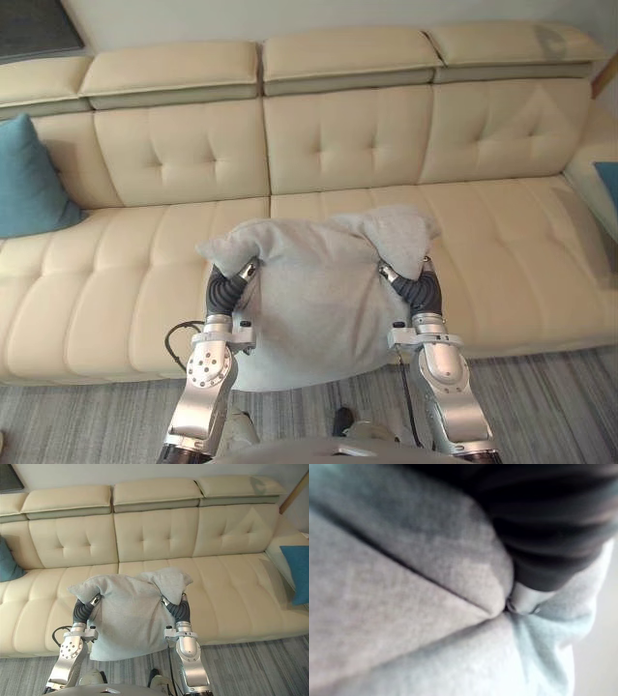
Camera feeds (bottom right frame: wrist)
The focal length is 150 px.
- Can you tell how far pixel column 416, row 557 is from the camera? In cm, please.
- 5.8 cm.
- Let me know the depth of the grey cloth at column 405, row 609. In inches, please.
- 2.3 in.
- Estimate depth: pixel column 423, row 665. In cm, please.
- 6.1 cm.
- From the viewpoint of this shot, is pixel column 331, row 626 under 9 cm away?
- Yep.
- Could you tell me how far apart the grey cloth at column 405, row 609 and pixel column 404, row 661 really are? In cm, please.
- 2.3 cm.
